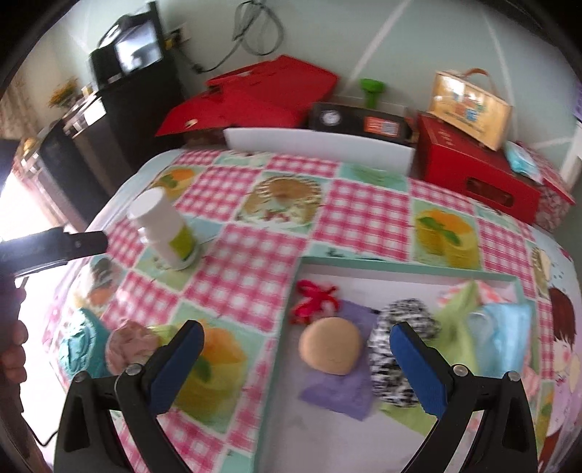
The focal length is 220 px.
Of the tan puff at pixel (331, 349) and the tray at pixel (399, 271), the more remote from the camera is the tray.
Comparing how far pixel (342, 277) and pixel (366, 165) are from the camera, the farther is pixel (366, 165).
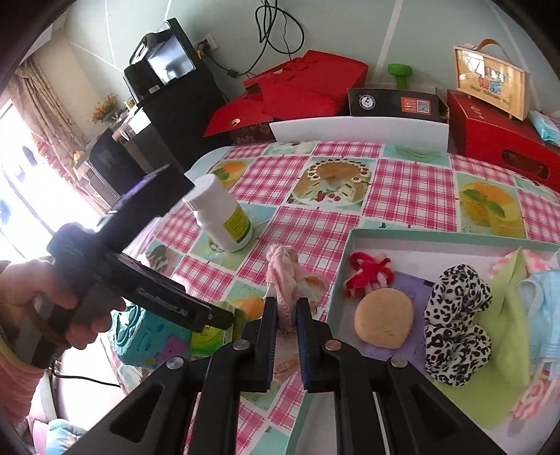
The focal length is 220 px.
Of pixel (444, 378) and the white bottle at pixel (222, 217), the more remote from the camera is the white bottle at pixel (222, 217).
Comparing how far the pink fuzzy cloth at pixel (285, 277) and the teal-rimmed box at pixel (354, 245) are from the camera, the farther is the teal-rimmed box.
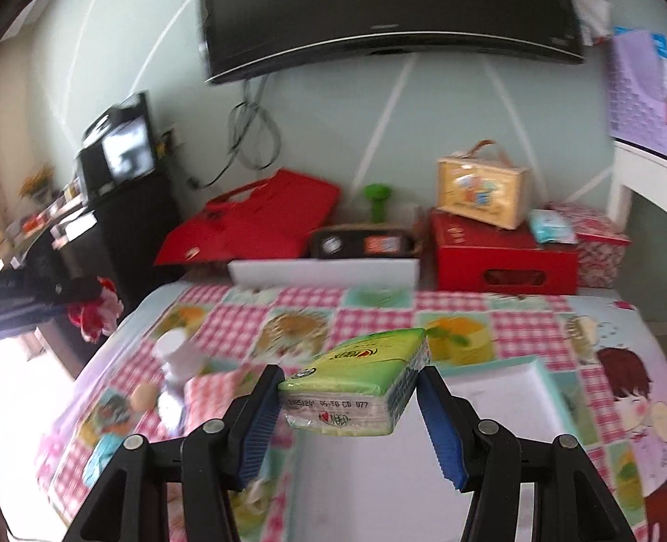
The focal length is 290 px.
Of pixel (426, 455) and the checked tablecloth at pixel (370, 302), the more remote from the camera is the checked tablecloth at pixel (370, 302).
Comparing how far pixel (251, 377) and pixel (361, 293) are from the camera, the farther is pixel (361, 293).
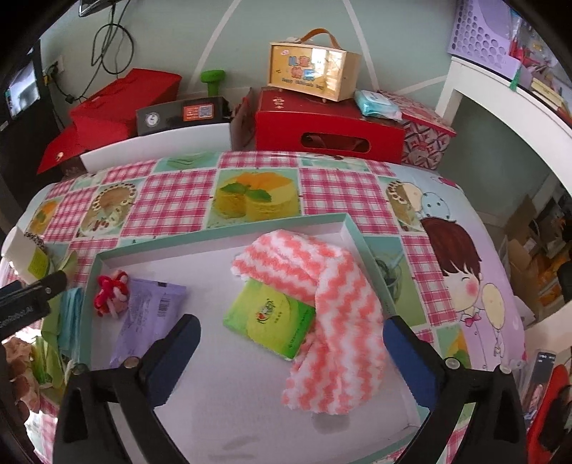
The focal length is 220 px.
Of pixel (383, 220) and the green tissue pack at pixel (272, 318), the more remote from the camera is pixel (383, 220).
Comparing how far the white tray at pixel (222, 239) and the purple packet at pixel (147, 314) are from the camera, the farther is the white tray.
